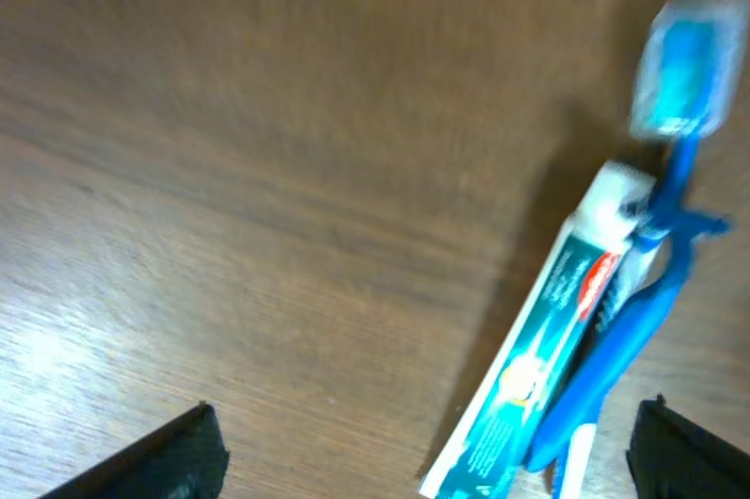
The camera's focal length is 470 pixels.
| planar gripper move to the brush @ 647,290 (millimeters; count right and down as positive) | (68, -1) |
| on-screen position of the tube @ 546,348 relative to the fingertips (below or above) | above |
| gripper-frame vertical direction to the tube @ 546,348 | down |
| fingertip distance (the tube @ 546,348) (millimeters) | 73 |
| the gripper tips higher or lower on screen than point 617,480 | higher |
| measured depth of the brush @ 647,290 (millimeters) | 145 |
